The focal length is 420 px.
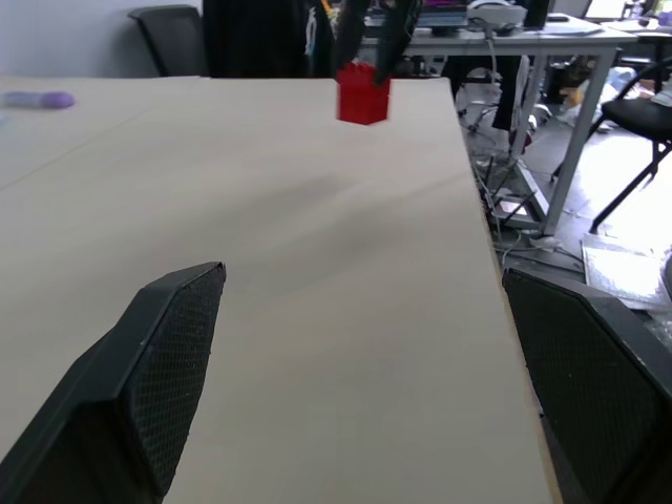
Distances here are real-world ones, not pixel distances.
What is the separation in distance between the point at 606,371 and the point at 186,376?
0.233 ft

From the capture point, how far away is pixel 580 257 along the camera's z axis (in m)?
1.515

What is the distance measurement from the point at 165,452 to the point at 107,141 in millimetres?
500

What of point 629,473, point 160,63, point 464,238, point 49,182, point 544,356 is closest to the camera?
point 629,473

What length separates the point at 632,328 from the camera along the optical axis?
67mm

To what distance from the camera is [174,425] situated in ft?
0.230

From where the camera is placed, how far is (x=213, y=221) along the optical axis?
0.990 ft

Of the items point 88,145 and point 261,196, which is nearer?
point 261,196

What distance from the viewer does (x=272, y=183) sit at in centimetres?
35.3

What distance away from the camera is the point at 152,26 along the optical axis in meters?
1.053

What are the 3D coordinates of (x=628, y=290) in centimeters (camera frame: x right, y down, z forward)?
(94.9, 11.9, 133.1)

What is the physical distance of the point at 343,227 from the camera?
0.942 feet

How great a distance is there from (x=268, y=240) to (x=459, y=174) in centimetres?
17.8

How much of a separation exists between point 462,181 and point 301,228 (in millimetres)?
146

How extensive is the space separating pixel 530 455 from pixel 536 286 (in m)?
0.090

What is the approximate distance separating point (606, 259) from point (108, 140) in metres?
1.592

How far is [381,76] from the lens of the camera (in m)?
0.311

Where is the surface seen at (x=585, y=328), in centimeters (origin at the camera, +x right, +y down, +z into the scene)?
(4.3, 1.3, 7.1)

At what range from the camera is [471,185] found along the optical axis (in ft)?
1.106

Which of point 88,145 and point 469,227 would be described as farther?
point 88,145

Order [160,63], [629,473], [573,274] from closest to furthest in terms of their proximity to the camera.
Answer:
[629,473] < [160,63] < [573,274]

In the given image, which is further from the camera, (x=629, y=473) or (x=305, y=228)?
(x=305, y=228)

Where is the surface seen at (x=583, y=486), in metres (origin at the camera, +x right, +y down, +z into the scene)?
(0.043, 0.041, 0.072)
